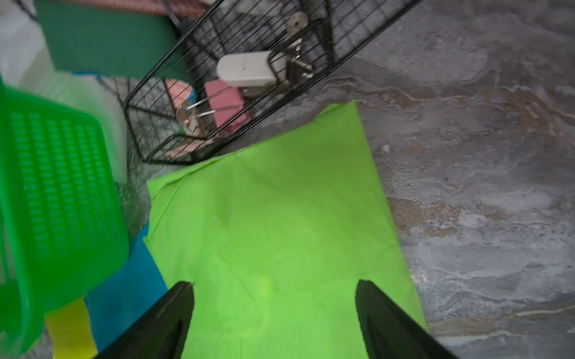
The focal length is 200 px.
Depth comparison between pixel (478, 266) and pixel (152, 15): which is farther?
pixel (152, 15)
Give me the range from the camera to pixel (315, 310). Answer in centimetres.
16.2
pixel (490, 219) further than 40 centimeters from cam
no
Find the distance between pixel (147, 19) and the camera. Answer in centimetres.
20.5
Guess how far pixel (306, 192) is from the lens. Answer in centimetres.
17.3
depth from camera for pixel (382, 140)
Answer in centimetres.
18.8
